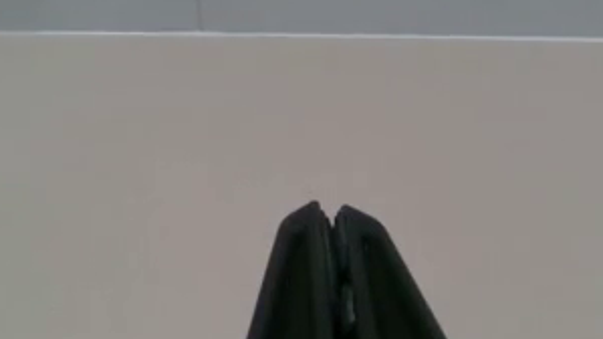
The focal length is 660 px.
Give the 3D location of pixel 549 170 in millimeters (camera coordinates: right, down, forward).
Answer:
(184, 2, 496)

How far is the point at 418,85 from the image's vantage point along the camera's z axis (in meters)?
0.59

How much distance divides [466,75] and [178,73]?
26.2cm

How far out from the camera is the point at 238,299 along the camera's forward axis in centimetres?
39.2

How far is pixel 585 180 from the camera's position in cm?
48.5

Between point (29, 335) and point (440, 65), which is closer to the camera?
point (29, 335)

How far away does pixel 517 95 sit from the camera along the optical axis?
580 mm

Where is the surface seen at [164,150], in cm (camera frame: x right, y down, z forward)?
(-10.7, -1.4, 51.6)

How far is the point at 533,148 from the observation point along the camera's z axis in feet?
1.70

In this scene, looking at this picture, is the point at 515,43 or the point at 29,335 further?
the point at 515,43

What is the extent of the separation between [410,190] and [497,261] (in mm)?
86

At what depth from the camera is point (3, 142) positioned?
20.86 inches

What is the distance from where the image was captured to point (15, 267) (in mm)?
415

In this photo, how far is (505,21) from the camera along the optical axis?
30.59 inches

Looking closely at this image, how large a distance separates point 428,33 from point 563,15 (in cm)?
14.9

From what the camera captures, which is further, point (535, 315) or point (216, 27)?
point (216, 27)

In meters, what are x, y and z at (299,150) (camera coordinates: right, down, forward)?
(-0.002, -0.013, 0.515)

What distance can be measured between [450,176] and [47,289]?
0.953ft

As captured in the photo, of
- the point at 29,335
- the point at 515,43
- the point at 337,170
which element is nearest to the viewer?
the point at 29,335

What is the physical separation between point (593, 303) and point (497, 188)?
0.12 m

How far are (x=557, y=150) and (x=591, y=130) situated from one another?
45 millimetres

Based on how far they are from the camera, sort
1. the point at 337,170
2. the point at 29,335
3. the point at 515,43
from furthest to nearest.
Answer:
the point at 515,43 > the point at 337,170 > the point at 29,335

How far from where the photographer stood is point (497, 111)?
1.837 ft
